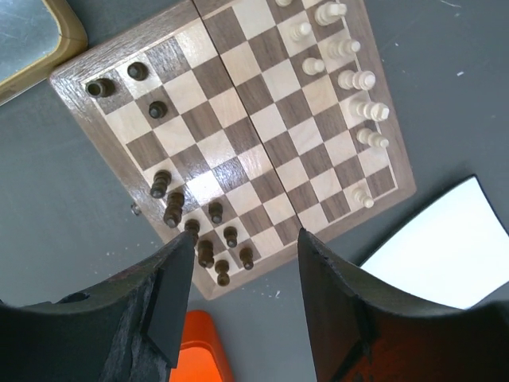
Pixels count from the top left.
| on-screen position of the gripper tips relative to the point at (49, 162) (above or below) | below |
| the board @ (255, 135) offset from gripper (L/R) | 0.6 cm right |
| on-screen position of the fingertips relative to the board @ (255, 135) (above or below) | below |
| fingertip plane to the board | 16.6 cm |
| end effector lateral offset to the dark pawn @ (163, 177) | 8.4 cm left |
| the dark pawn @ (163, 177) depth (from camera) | 30.1 cm |
